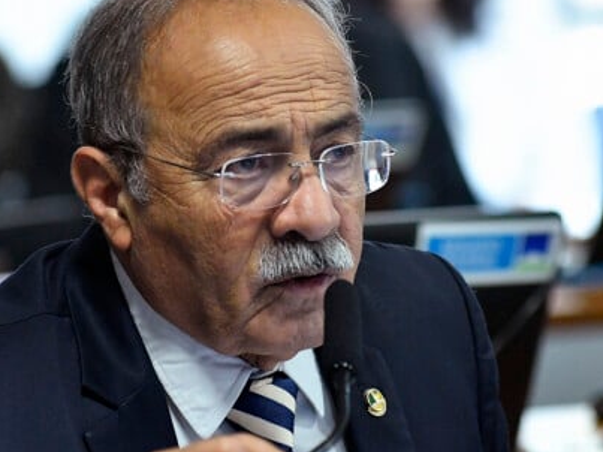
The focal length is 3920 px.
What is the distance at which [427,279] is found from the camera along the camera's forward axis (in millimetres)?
3795

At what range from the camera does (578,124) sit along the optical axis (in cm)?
1613

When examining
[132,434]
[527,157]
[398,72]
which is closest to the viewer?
[132,434]

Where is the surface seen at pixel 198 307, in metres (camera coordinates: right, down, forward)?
(-0.09, 0.07, 3.37)

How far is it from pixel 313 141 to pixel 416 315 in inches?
16.6

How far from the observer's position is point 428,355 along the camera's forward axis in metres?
3.67

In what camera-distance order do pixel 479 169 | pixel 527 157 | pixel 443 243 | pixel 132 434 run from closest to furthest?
pixel 132 434
pixel 443 243
pixel 527 157
pixel 479 169

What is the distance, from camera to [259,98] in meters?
3.29

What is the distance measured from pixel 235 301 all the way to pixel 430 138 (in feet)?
19.0

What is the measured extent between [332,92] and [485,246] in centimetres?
104

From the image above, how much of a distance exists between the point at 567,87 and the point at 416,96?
7.24 metres

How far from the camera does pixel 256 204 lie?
3293mm

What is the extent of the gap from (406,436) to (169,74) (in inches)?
16.6

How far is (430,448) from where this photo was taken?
11.7 ft

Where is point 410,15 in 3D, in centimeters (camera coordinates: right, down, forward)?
(34, -65, 1203)

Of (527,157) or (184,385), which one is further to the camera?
(527,157)

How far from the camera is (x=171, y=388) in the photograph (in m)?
3.37

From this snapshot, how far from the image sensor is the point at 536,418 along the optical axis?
19.3 ft

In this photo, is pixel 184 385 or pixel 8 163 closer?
pixel 184 385

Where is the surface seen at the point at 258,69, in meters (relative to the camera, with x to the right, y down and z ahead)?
(-0.04, -0.13, 3.29)

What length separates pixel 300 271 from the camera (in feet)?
10.8

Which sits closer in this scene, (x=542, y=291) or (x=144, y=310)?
(x=144, y=310)

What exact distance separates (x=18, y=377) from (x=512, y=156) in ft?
37.6
